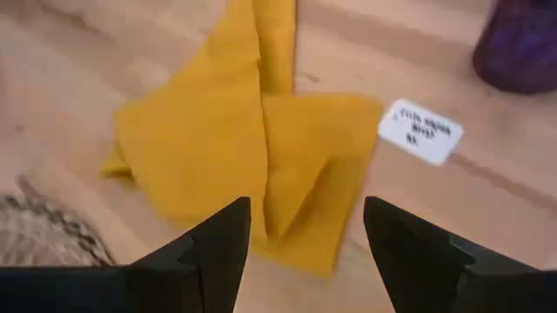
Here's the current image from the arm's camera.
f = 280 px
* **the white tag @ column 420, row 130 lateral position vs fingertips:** right 8.8 cm
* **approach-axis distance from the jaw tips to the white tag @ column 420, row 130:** 9.7 cm
